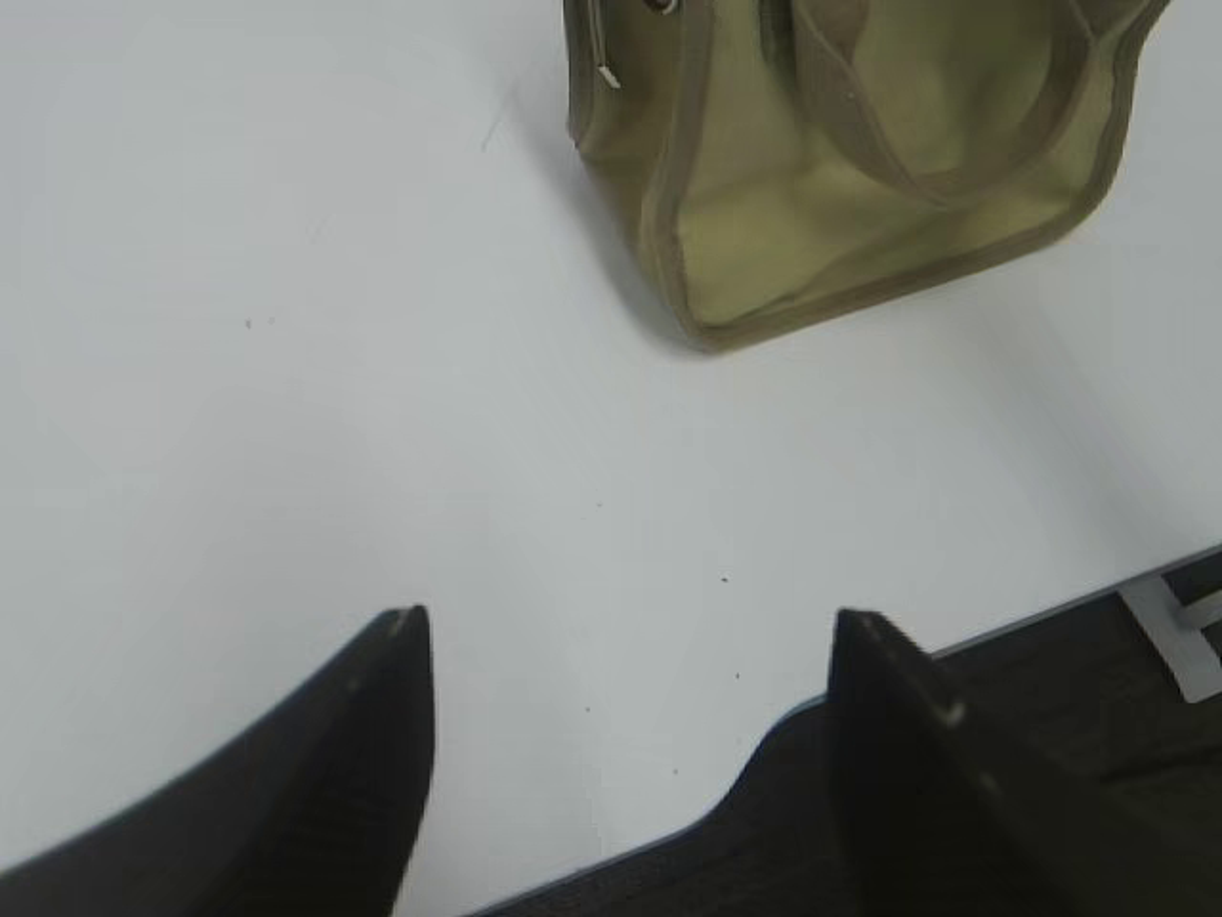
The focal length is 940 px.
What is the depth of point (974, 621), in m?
0.36
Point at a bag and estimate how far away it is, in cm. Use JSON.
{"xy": [860, 172], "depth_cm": 38.7}
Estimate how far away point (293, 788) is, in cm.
7.8
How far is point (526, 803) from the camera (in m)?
0.32
